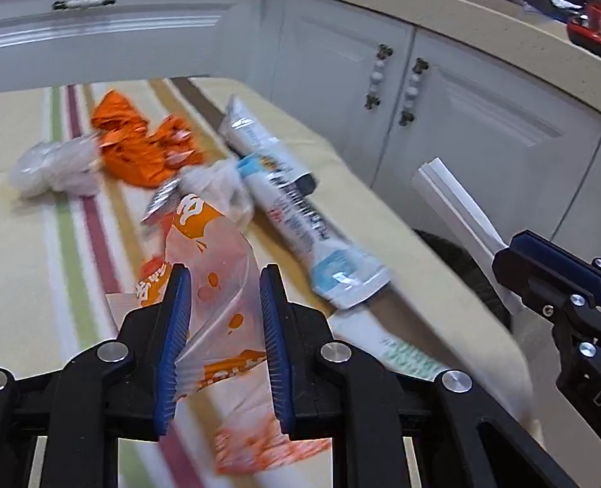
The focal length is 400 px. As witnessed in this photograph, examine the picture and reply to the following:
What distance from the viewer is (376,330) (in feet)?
0.74

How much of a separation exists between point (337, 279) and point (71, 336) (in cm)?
15.1

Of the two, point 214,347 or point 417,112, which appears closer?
point 214,347

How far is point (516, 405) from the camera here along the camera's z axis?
0.20 m

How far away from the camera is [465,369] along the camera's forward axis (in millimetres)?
213

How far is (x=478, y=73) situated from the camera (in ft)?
1.65

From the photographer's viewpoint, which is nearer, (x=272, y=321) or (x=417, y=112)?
(x=272, y=321)

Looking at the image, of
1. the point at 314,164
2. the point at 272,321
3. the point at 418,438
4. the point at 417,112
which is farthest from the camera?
the point at 417,112

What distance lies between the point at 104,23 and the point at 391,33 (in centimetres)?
51.2

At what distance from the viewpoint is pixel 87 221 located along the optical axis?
0.24 metres

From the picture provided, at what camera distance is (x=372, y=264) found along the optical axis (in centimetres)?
24.3

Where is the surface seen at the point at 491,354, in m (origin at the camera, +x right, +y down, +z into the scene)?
(0.122, 0.072, 0.225)

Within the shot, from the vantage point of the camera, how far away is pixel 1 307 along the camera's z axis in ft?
0.56

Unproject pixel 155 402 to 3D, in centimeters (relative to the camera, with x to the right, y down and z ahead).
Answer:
(-2.6, 3.2, 6.9)

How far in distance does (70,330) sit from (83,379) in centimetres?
13.6

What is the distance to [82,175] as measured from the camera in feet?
0.81

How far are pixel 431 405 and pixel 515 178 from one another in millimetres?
541

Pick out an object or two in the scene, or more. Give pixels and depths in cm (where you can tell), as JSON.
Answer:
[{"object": "crumpled orange bag", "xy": [136, 144], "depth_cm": 26.4}, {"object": "clear orange-printed wrapper", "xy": [219, 279]}, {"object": "clear plastic wad", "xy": [52, 167]}, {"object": "long white tube", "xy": [303, 215], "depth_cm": 24.4}]
